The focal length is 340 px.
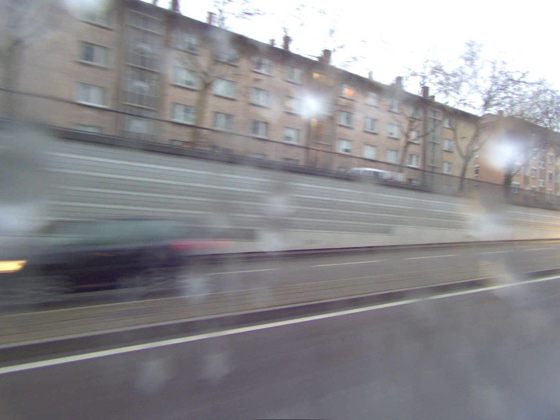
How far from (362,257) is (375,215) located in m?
2.28

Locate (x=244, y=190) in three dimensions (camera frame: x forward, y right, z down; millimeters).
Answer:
(14492, -1479, -783)

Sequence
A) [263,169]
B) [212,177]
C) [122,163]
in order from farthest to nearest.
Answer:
[263,169], [212,177], [122,163]

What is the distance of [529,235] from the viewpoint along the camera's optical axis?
25.7 metres

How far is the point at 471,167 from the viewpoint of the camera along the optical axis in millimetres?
44888

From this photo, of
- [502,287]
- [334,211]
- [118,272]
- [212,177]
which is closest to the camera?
[118,272]

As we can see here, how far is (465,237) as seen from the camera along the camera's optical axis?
21730 millimetres

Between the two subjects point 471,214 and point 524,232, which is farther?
point 524,232

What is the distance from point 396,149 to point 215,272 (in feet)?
116

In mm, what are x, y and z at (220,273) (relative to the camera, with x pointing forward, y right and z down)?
(7131, -1219, 1254)

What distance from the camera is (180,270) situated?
6.64 m

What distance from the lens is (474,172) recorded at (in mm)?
52926

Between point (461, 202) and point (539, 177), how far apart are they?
44263 mm

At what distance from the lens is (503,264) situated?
28.3 feet

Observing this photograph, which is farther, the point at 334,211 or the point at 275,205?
the point at 334,211

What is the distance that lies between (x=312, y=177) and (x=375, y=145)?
2315 centimetres

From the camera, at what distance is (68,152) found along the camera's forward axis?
11.5 m

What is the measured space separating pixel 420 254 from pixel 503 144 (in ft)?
132

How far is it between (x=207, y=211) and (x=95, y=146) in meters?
4.40

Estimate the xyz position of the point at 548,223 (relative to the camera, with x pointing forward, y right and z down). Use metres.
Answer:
(27.27, 21.71, 1.09)

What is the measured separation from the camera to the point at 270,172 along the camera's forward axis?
592 inches

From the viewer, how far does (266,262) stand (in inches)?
585

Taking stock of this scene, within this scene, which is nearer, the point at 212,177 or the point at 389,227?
the point at 212,177
